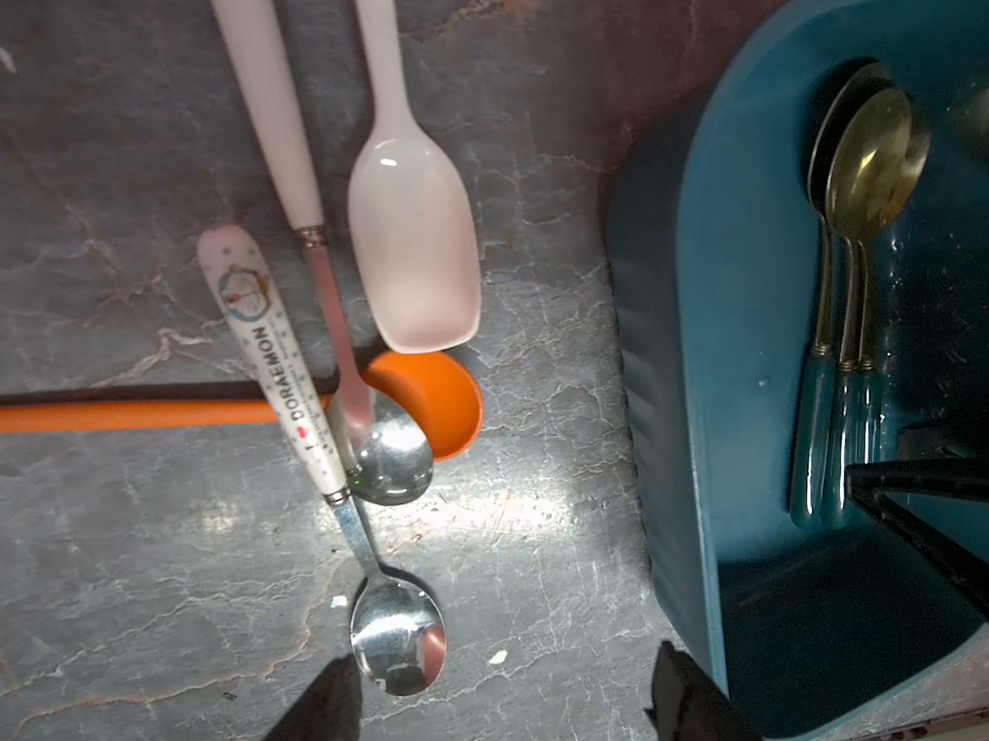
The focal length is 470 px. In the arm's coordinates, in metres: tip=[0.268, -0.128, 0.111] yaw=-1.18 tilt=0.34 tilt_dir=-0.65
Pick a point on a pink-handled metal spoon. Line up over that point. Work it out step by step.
Pink-handled metal spoon: pixel (344, 342)
Where the gripper would land: (437, 472)
Error right in the image ≈ -0.028 m
Error up in the image ≈ 0.052 m
Image right, in the arm's axes = (cos(yaw), sin(yaw)) = (cos(-1.18), sin(-1.18)) = (0.381, -0.925)
Image up, in the arm's axes = (-sin(yaw), cos(yaw)) = (0.925, 0.381)
Move = error right · image right + error up · image up = -0.028 · (0.381, -0.925) + 0.052 · (0.925, 0.381) = (0.037, 0.046) m
New position = tip + move = (0.268, -0.128) + (0.037, 0.046) = (0.305, -0.082) m
Length of the move = √(0.037² + 0.046²) = 0.059 m
Lined up before moving (within 0.02 m)? 0.059 ≥ 0.02, so no
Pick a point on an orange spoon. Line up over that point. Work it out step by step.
Orange spoon: pixel (425, 401)
Where the gripper would land: (437, 472)
Error right in the image ≈ -0.005 m
Error up in the image ≈ 0.031 m
Image right, in the arm's axes = (cos(yaw), sin(yaw)) = (cos(-1.18), sin(-1.18)) = (0.381, -0.925)
Image up, in the arm's axes = (-sin(yaw), cos(yaw)) = (0.925, 0.381)
Move = error right · image right + error up · image up = -0.005 · (0.381, -0.925) + 0.031 · (0.925, 0.381) = (0.027, 0.016) m
New position = tip + move = (0.268, -0.128) + (0.027, 0.016) = (0.295, -0.112) m
Length of the move = √(0.027² + 0.016²) = 0.031 m
Lined up before moving (within 0.02 m)? 0.031 ≥ 0.02, so no
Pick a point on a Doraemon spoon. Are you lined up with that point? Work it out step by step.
Doraemon spoon: pixel (309, 401)
Where the gripper would land: (437, 472)
Error right in the image ≈ -0.040 m
Error up in the image ≈ 0.037 m
Image right, in the arm's axes = (cos(yaw), sin(yaw)) = (cos(-1.18), sin(-1.18)) = (0.381, -0.925)
Image up, in the arm's axes = (-sin(yaw), cos(yaw)) = (0.925, 0.381)
Move = error right · image right + error up · image up = -0.040 · (0.381, -0.925) + 0.037 · (0.925, 0.381) = (0.019, 0.051) m
New position = tip + move = (0.268, -0.128) + (0.019, 0.051) = (0.287, -0.077) m
Length of the move = √(0.019² + 0.051²) = 0.054 m
Lined up (within 0.02 m)? 0.054 ≥ 0.02, so no
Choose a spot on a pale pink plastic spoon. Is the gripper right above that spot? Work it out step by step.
Pale pink plastic spoon: pixel (414, 248)
Where the gripper would land: (437, 472)
Error right in the image ≈ -0.005 m
Error up in the image ≈ 0.079 m
Image right, in the arm's axes = (cos(yaw), sin(yaw)) = (cos(-1.18), sin(-1.18)) = (0.381, -0.925)
Image up, in the arm's axes = (-sin(yaw), cos(yaw)) = (0.925, 0.381)
Move = error right · image right + error up · image up = -0.005 · (0.381, -0.925) + 0.079 · (0.925, 0.381) = (0.071, 0.035) m
New position = tip + move = (0.268, -0.128) + (0.071, 0.035) = (0.339, -0.093) m
Length of the move = √(0.071² + 0.035²) = 0.079 m
Lined up (within 0.02 m)? 0.079 ≥ 0.02, so no
